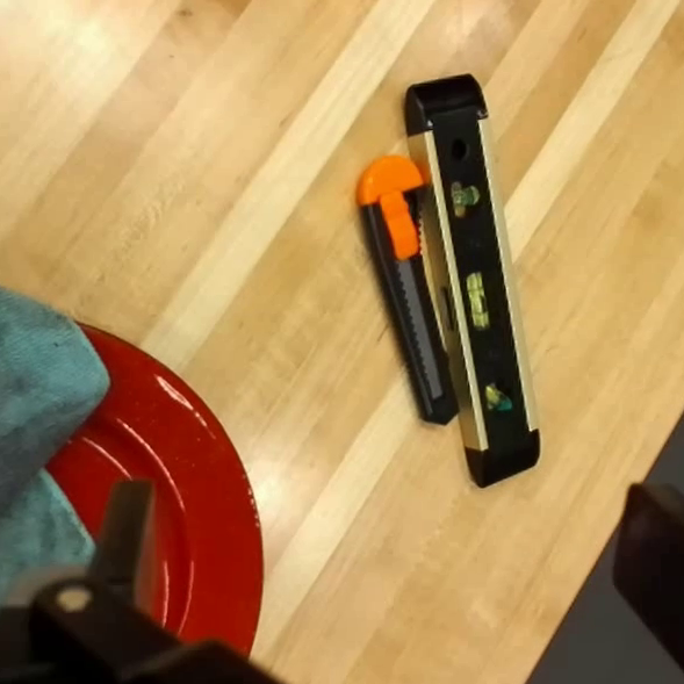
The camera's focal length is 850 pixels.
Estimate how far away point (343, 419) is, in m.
0.460
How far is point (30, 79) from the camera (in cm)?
38.0
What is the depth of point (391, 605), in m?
0.485
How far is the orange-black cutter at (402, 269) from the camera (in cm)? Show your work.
True size ≈ 14.2 cm
Endpoints: (386, 157), (424, 419)
Apparent size = √((424 − 386)² + (419 − 157)²) = 265 px
Distance = focal length × true size ÷ apparent size = 850 × 14.2 ÷ 265 = 45.5 cm
